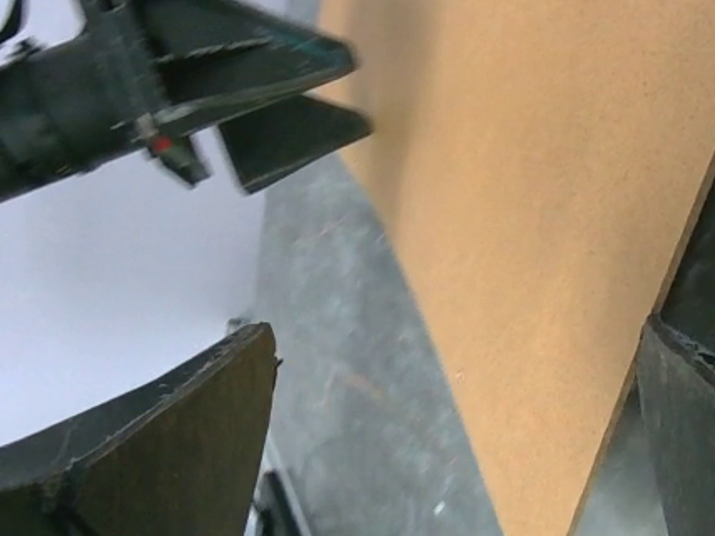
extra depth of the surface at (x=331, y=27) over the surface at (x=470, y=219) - 19.9 centimetres.
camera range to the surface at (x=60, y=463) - 8.2 centimetres.
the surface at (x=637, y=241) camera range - 16.5 centimetres.
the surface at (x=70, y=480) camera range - 7.6 centimetres.
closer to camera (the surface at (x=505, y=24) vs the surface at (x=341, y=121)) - The surface at (x=505, y=24).
